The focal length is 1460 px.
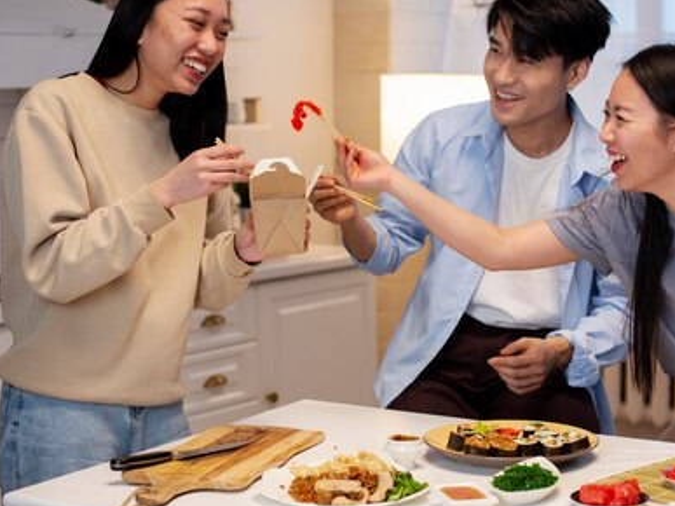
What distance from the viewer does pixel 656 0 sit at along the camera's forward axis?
484 centimetres

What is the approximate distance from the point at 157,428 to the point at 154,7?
0.78m

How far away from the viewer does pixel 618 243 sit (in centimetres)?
275

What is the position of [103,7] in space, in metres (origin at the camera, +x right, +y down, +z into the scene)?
(-0.67, -0.70, 4.21)

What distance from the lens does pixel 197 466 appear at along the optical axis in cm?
237

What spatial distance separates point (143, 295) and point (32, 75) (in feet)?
4.95

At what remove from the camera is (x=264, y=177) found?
259cm

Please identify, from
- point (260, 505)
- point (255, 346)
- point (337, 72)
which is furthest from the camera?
point (337, 72)

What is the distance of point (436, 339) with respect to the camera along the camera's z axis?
309cm

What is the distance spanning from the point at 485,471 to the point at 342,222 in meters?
0.76

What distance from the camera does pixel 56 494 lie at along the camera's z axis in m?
2.28

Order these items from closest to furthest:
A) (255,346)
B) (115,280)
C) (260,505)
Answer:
(260,505) < (115,280) < (255,346)

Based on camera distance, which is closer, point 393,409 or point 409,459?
point 409,459

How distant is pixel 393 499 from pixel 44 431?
29.8 inches

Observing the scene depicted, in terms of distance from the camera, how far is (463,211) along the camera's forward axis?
285cm

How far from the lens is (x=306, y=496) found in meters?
2.18

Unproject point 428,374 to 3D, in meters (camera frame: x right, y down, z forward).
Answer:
(0.19, 0.26, 3.11)

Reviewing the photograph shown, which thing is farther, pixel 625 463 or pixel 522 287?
pixel 522 287

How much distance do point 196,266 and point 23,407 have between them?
410 millimetres

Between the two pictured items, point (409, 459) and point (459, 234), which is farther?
point (459, 234)

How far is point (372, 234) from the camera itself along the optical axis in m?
3.05

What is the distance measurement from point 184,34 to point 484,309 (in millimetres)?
889

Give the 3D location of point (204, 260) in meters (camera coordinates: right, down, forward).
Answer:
(-0.25, 0.02, 2.82)
